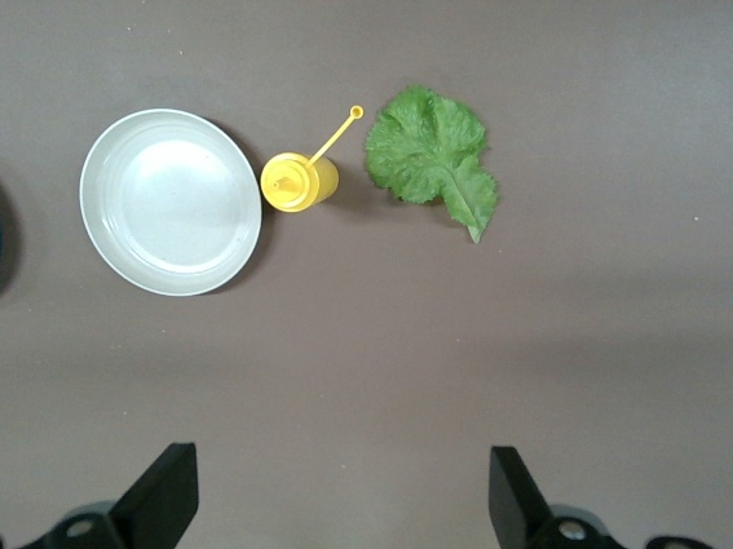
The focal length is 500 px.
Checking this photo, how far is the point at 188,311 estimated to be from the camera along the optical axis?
0.589 m

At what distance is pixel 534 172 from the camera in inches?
20.34

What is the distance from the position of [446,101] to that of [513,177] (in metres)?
0.106

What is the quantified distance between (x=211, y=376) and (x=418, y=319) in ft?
0.846

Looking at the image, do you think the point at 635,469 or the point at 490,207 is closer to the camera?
the point at 490,207

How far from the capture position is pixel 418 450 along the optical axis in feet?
1.965

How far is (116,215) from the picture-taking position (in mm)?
562

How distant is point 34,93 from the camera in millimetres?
549

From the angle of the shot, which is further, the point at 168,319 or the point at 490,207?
the point at 168,319

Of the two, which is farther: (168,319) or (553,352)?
(168,319)

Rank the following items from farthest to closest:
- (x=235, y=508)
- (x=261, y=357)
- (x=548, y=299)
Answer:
(x=235, y=508), (x=261, y=357), (x=548, y=299)

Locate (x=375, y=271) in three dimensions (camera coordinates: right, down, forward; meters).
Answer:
(0.010, -0.003, 0.557)

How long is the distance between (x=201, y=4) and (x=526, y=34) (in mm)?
331

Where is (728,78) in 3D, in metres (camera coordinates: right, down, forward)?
(0.357, -0.194, 0.479)

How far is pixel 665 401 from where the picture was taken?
55.6 cm

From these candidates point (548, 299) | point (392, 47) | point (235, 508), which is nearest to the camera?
point (392, 47)

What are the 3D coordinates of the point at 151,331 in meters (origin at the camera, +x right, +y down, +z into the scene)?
(-0.254, 0.068, 0.599)

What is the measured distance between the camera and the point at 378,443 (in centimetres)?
60.2

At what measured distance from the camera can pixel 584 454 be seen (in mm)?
579

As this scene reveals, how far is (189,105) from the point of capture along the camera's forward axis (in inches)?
21.11

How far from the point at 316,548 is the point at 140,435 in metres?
0.266

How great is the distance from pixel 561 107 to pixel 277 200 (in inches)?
12.10

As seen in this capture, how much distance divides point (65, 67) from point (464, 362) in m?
0.541
